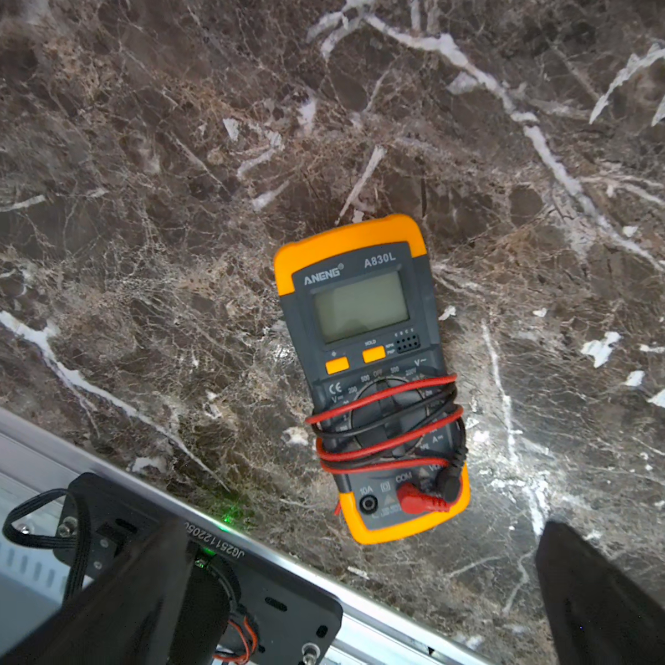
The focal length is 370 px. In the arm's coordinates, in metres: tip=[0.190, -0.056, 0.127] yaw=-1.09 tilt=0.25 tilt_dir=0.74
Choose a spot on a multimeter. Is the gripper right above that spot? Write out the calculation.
Multimeter: pixel (355, 287)
Spot straight below the gripper: (370, 416)
Gap right in the image ≈ -0.007 m
Gap up in the image ≈ 0.051 m
Image right, in the arm's axes = (cos(yaw), sin(yaw)) = (cos(-1.09), sin(-1.09)) = (0.462, -0.887)
Image up, in the arm's axes = (-sin(yaw), cos(yaw)) = (0.887, 0.462)
Move = gap right × image right + gap up × image up = -0.007 × (0.462, -0.887) + 0.051 × (0.887, 0.462) = (0.042, 0.030) m
New position = tip + move = (0.190, -0.056) + (0.042, 0.030) = (0.232, -0.026) m
Length of the move = √(0.042² + 0.030²) = 0.052 m
Lined up (within 0.02 m)? 0.052 ≥ 0.02, so no
